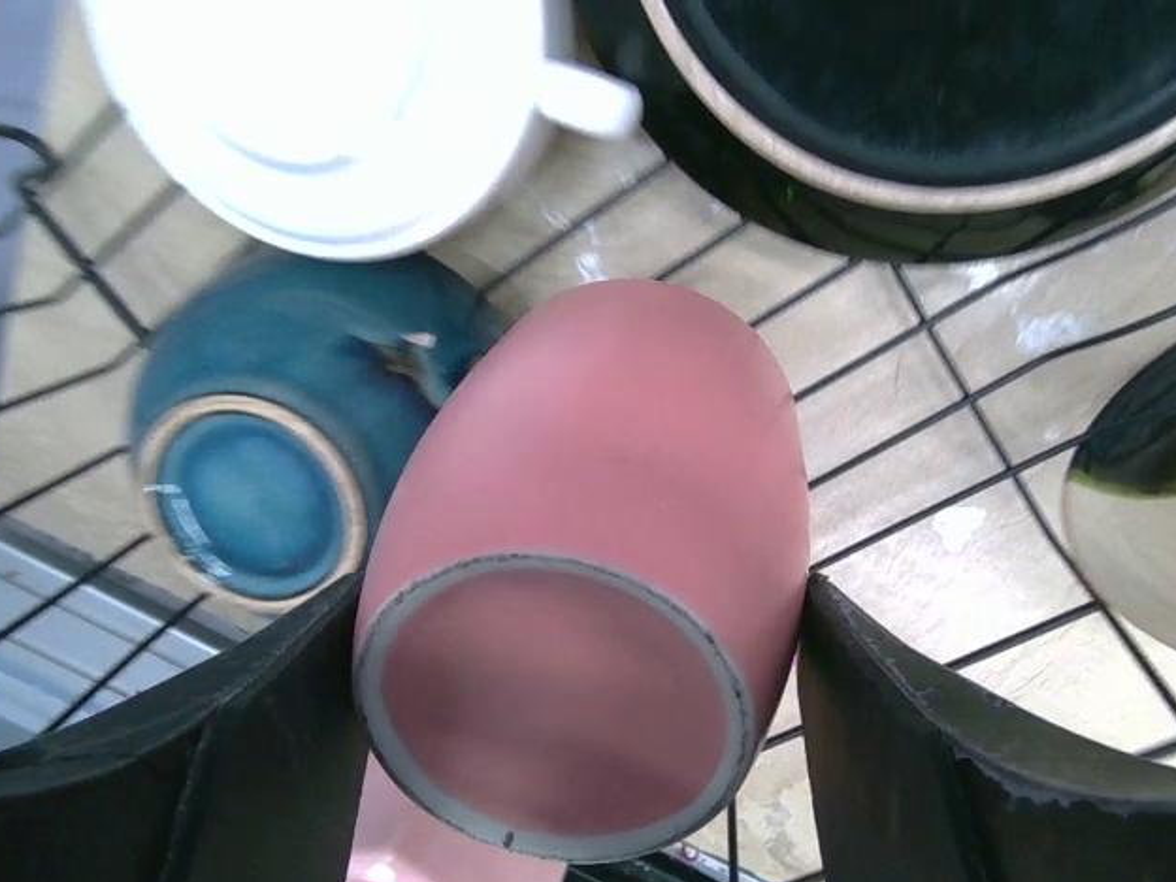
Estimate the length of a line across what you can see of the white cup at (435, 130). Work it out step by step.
Real size ~ 12.1 cm
Edge pixels: (134, 130), (634, 130)
Apparent size = 634 - 134 = 500 px
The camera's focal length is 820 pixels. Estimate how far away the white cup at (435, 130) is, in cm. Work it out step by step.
Depth = focal length * real size / apparent size = 820 * 12.1 / 500 = 19.8 cm
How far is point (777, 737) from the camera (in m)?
0.321
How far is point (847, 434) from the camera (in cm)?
27.3
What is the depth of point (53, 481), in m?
0.323
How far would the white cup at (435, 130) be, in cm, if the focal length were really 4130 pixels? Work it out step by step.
Depth = focal length * real size / apparent size = 4130 * 12.1 / 500 = 99.9 cm
